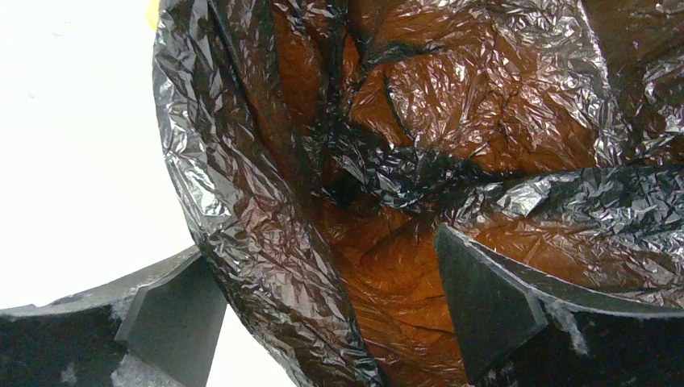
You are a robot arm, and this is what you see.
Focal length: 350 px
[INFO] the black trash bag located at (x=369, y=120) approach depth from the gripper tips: 0.114 meters.
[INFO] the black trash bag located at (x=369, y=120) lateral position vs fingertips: Right 0.022 meters.
